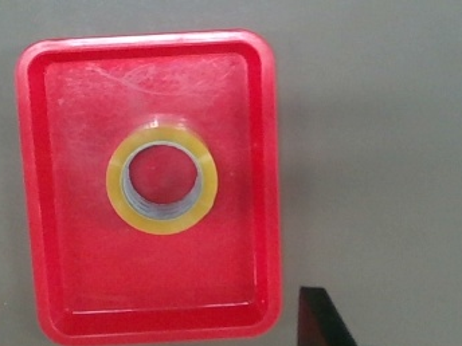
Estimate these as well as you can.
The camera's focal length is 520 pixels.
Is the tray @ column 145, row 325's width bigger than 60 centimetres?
nope
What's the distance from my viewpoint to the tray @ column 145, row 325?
0.570 metres
